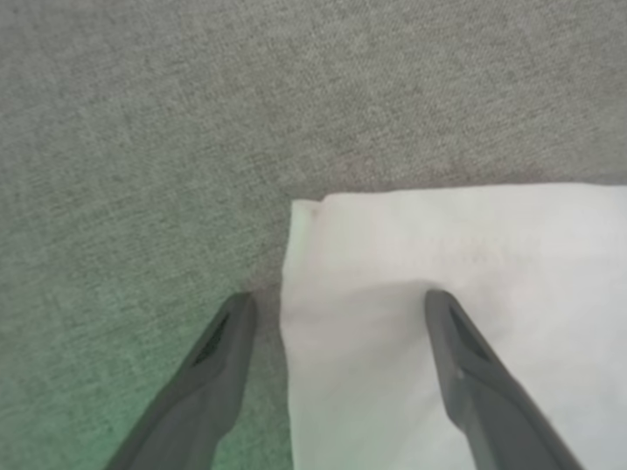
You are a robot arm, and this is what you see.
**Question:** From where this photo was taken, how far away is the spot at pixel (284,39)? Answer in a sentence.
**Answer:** The estimated depth of the spot at pixel (284,39) from the camera is 12.1 centimeters.

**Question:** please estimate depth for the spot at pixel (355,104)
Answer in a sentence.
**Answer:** Measured from the camera, the spot at pixel (355,104) is 11.9 centimeters away.

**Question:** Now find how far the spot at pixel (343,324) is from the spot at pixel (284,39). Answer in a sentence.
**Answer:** The distance of the spot at pixel (284,39) from the spot at pixel (343,324) is about 8.0 centimeters.

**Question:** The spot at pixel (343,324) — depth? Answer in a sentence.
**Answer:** In camera coordinates, the spot at pixel (343,324) has a depth of 10.9 centimeters.

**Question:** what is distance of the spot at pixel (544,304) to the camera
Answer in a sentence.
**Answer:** The spot at pixel (544,304) lies at roughly 10.8 centimeters from the camera.

